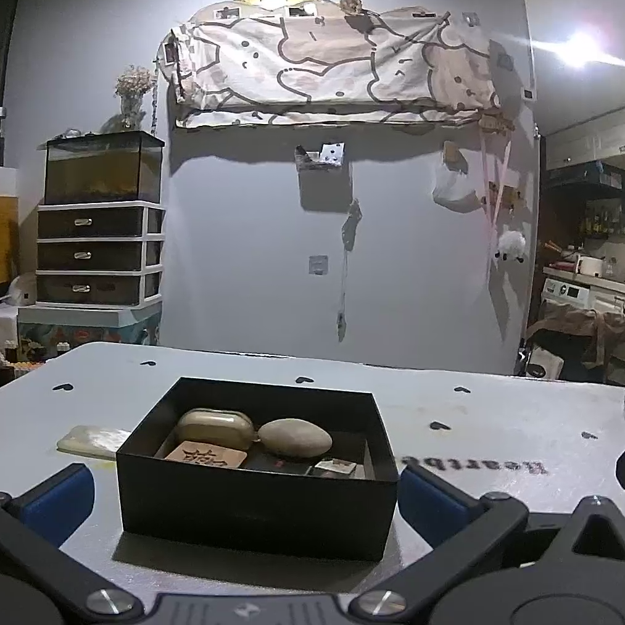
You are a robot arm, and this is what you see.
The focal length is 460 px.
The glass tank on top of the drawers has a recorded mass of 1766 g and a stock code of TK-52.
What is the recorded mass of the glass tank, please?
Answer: The recorded mass of the glass tank is 1766 g.
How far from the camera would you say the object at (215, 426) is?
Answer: 43.4 cm
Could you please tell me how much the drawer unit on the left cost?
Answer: I'm sorry, but the price of the drawer unit can't be told from the photo.
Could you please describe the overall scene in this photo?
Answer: An open black box holding several small items, including two rounded ones, sits on a pale table marked with small dark hearts, between the gripper's blue-padded jaws. Behind it are a plain wall with a cartoon-patterned cloth hung high up, a drawer unit with a glass tank on top at the left, and what looks like a kitchen area at the right.
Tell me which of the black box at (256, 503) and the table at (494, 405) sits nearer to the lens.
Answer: The black box
